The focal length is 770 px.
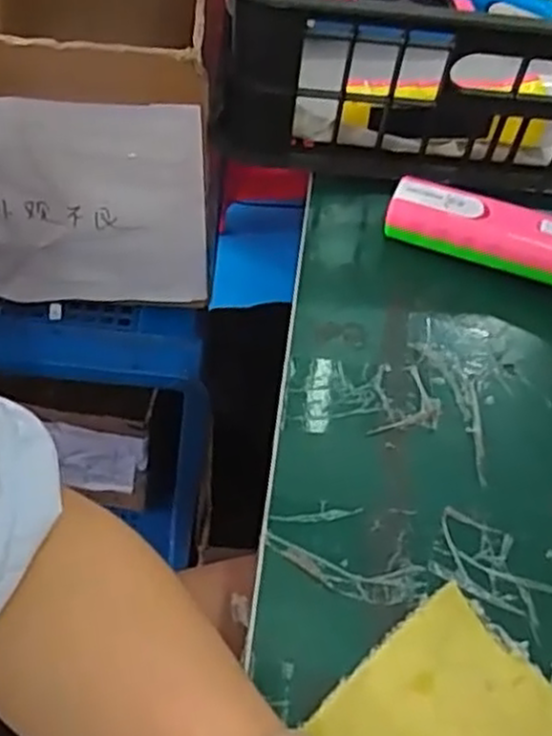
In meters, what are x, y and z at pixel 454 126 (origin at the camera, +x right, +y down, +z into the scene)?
(0.131, -0.180, 0.543)

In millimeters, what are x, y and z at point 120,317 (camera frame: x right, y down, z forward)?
(-141, -51, 701)

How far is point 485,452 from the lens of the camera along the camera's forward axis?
1.402 feet

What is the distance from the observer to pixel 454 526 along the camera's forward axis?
1.319 ft

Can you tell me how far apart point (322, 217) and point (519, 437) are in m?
0.205

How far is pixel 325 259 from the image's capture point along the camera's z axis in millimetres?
511

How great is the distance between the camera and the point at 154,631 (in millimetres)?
291

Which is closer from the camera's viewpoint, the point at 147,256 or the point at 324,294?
the point at 324,294

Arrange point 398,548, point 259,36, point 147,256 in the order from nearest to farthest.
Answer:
point 398,548 < point 259,36 < point 147,256

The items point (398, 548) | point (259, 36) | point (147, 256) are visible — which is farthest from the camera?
point (147, 256)

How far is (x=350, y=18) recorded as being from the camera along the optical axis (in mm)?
438

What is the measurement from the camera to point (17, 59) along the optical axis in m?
0.476

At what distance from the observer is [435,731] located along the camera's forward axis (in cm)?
34.5

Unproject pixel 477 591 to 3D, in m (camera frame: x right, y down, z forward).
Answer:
(0.098, 0.105, 0.384)

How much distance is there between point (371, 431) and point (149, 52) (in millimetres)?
276

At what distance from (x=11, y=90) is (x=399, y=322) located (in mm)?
299

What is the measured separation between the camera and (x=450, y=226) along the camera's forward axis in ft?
1.606

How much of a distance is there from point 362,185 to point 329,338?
0.453 feet

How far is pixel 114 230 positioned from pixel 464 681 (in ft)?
1.329

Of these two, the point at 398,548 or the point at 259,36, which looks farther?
the point at 259,36

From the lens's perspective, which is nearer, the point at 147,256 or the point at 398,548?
the point at 398,548

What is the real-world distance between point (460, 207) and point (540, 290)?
0.075m

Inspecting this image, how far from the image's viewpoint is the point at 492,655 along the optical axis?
1.199 feet
